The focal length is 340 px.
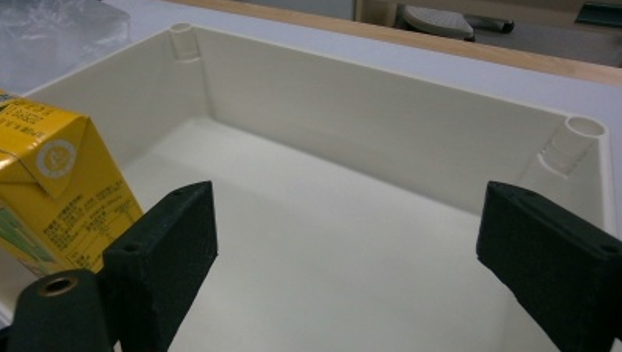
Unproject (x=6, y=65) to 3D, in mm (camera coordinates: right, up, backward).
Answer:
(-305, 111, -343)

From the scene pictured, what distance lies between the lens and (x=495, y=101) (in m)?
0.181

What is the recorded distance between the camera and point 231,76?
0.269 meters

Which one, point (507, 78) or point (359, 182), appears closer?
point (359, 182)

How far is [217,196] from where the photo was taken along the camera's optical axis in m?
0.240

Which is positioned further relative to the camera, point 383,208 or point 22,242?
point 383,208

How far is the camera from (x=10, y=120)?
12.5 centimetres

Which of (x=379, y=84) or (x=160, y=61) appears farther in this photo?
(x=160, y=61)

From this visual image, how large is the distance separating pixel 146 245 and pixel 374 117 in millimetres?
182

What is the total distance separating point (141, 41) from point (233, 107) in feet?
0.266

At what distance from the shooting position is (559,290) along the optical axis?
0.226 ft

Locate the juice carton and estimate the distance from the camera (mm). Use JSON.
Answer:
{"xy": [45, 194], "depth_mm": 121}

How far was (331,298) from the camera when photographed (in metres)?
0.183

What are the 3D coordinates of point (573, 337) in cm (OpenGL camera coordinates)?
(5.2, -3.2, -6.6)

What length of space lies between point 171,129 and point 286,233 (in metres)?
0.147

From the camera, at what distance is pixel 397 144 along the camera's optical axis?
0.225 metres

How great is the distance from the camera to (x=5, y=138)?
11.7cm

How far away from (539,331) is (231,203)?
0.599 feet
